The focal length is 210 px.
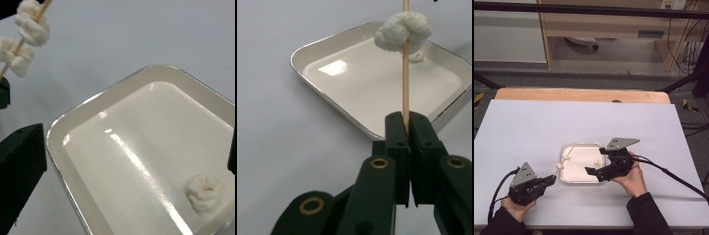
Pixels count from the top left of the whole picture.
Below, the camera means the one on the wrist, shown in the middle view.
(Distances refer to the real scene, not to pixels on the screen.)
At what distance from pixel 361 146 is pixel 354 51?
0.133 metres

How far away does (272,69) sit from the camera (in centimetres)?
23.0

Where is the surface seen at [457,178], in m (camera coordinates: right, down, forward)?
(0.030, 0.018, 0.058)

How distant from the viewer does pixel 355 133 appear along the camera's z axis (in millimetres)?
176

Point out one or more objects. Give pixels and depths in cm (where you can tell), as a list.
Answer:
- shallow white square tray (321,81): 21.6 cm
- thin wooden skewer (406,77)

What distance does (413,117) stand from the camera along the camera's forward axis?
0.312 ft

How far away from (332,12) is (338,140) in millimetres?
238

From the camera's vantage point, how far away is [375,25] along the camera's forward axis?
0.272 m

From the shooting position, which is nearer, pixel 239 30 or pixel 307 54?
pixel 307 54

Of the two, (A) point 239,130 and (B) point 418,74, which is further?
(B) point 418,74

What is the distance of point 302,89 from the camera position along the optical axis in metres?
0.210

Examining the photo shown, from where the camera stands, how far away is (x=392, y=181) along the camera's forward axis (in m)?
0.061

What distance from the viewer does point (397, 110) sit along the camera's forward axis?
0.192 metres

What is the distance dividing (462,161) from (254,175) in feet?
0.447

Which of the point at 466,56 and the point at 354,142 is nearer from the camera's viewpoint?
the point at 354,142

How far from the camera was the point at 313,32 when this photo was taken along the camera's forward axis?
28.3 cm

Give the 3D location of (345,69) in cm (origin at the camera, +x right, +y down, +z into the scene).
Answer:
(-0.9, -5.2, 23.0)

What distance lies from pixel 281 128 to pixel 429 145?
0.135 metres
